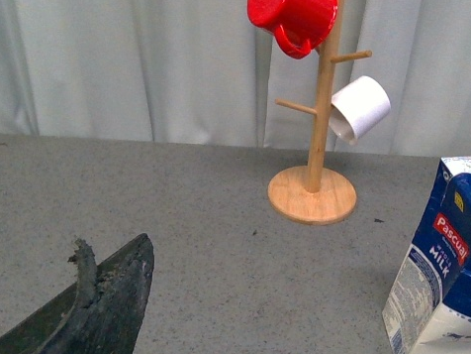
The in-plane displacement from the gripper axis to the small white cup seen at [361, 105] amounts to 4 in to the right and 4 in down.
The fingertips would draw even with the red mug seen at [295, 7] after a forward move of 13 in.
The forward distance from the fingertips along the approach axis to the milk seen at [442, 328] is 5 in.
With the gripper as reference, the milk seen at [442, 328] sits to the right.
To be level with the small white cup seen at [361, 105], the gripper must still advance 16 in.
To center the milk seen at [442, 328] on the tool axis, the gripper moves 5 in to the right and 8 in down.
